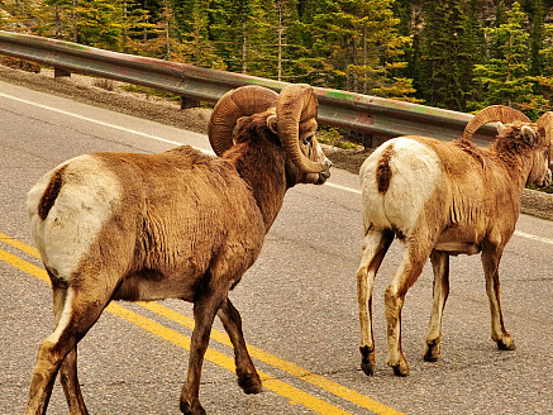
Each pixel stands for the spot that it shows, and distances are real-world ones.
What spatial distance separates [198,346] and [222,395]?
64 centimetres

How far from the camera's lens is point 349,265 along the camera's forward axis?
780cm

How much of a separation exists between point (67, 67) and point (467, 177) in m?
11.6

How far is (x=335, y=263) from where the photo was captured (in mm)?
7814

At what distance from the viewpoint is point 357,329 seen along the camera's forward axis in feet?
20.7

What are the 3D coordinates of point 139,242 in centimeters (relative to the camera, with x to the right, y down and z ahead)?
(-58, 15, 429)

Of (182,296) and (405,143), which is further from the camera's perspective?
(405,143)

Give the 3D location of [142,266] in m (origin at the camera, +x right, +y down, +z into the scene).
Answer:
(-0.58, 0.26, 4.35)

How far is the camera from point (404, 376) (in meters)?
5.59

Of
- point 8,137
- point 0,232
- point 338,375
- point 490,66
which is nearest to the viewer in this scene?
point 338,375

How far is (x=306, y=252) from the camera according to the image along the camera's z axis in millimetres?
8124

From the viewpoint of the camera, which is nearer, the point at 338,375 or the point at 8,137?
the point at 338,375

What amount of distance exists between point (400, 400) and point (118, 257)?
1845mm

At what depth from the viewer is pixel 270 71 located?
240 ft

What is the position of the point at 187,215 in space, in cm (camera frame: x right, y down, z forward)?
(-40, 4, 452)

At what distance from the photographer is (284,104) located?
4995 millimetres

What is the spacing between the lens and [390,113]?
12.0 metres

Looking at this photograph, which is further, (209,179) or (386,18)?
(386,18)

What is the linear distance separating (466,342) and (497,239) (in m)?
0.65

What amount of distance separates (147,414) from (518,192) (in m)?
2.86

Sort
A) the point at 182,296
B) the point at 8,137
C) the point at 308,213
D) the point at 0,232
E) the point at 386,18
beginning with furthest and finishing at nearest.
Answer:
1. the point at 386,18
2. the point at 8,137
3. the point at 308,213
4. the point at 0,232
5. the point at 182,296

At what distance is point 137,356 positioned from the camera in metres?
5.57

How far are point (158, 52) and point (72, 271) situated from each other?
66.6m
